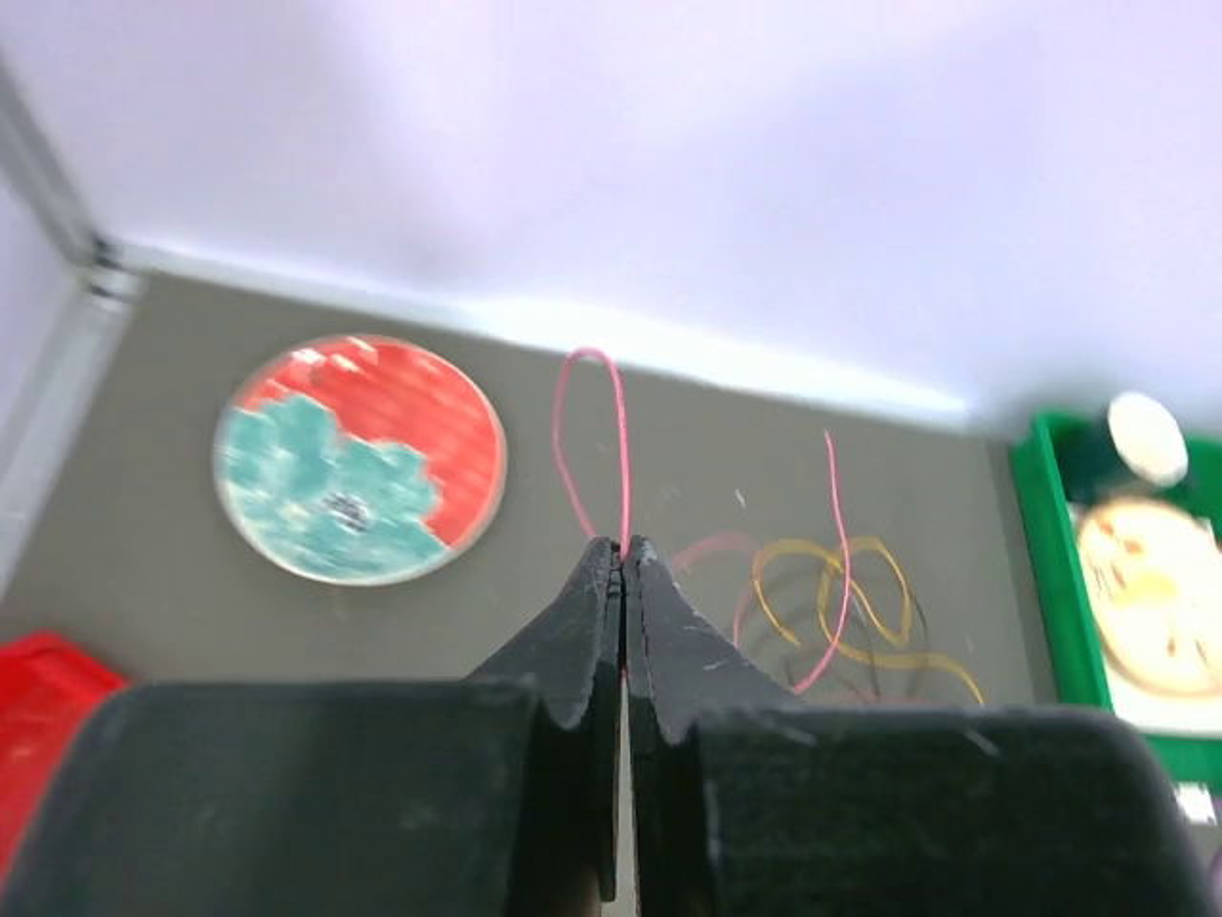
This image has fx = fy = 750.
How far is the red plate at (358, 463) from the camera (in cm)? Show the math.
Actual size ≈ 22.5 cm
Edge pixels: (214, 460), (505, 460)
Size in the image = 505 − 214 = 291 px
Distance from the camera = focal length × actual size ÷ size in the image = 750 × 22.5 ÷ 291 = 58.0 cm
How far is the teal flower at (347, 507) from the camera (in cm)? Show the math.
Actual size ≈ 19.4 cm
Edge pixels: (219, 443), (439, 553)
Size in the image = √((439 − 219)² + (553 − 443)²) = 246 px
Distance from the camera = focal length × actual size ÷ size in the image = 750 × 19.4 ÷ 246 = 59.1 cm
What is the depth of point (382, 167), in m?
0.572
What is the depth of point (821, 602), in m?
0.675
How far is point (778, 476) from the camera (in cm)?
72.2
